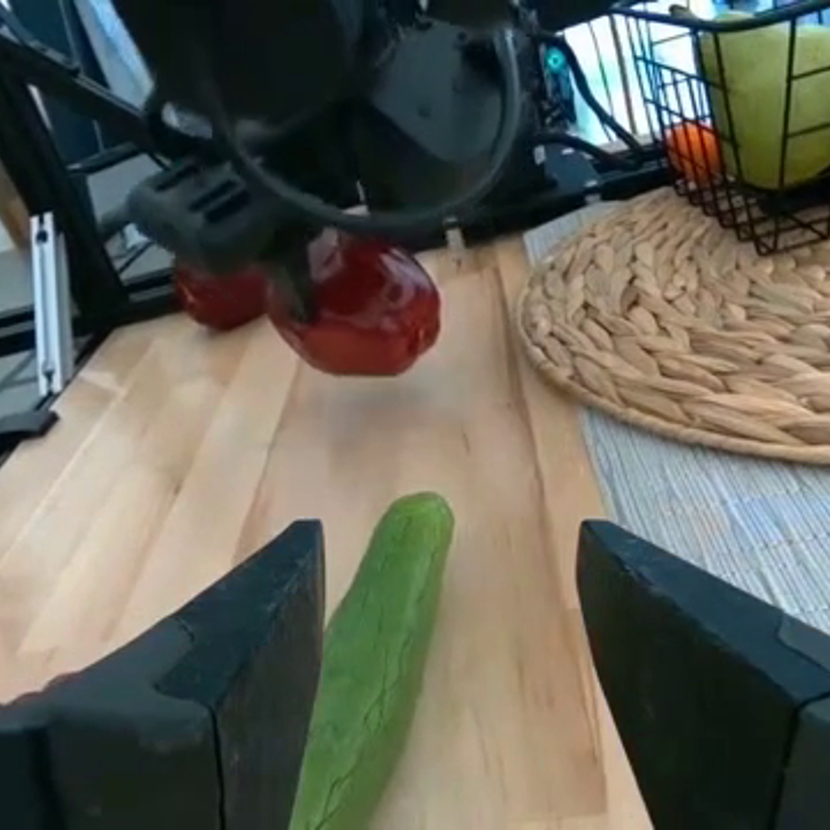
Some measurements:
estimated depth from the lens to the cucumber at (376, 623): 232 mm.
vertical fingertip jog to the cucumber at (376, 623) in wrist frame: Down by 85 mm.
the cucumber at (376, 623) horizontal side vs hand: Left.
